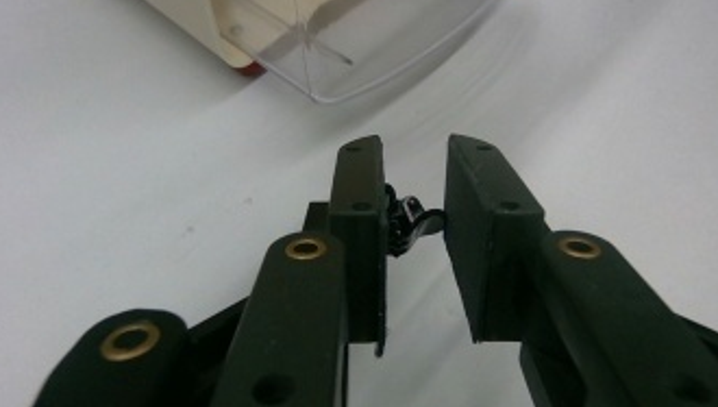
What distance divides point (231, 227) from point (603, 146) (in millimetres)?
129

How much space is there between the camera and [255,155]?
16.6 cm

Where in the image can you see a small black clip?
[410, 223]

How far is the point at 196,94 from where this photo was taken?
0.597 feet

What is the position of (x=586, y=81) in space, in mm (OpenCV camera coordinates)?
(88, -47, 178)

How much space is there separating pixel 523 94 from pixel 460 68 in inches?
1.05

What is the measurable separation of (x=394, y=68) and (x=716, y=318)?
135 millimetres

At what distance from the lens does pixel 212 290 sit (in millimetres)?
141

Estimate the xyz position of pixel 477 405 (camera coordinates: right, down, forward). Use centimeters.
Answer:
(3.0, 5.2, 11.9)

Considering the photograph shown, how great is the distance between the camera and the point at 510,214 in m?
0.076

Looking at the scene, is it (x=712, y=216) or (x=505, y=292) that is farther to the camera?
(x=712, y=216)

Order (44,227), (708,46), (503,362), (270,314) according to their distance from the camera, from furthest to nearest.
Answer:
(708,46)
(44,227)
(503,362)
(270,314)

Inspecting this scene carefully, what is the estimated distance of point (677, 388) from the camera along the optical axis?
0.161ft

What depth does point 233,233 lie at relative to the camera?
15.1 cm

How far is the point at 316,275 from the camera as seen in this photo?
0.069 meters

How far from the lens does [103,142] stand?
172 mm

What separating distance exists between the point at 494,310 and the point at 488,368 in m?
0.053

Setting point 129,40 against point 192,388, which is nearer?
point 192,388
